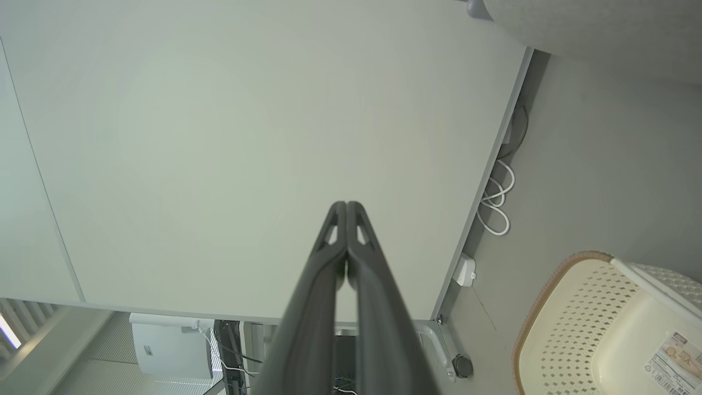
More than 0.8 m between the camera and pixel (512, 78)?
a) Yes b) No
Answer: b) No
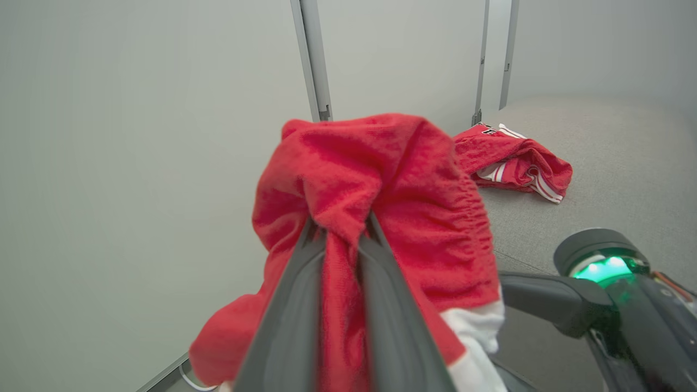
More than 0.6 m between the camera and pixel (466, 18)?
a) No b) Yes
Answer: b) Yes
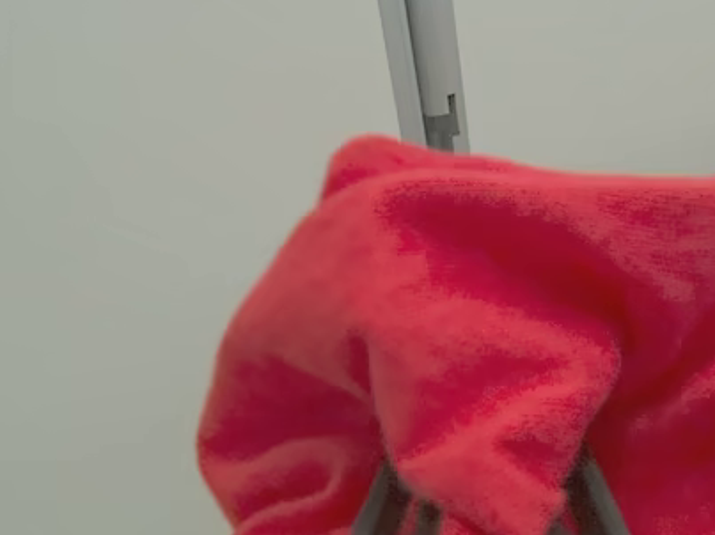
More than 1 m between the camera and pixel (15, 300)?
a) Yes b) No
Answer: b) No
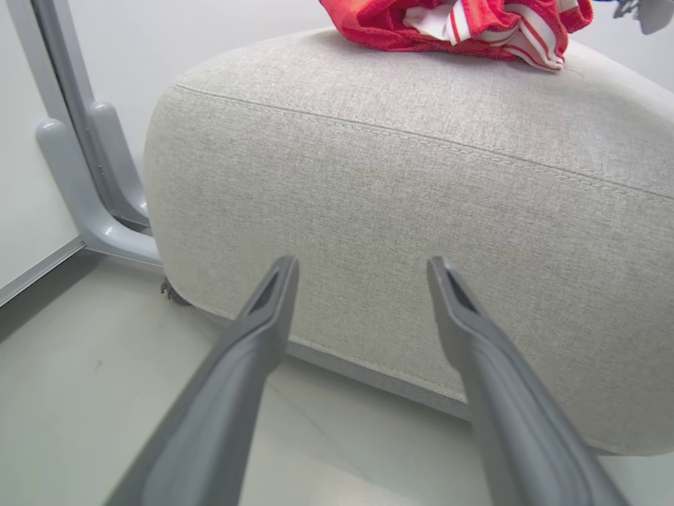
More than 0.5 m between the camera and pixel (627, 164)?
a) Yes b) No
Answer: b) No
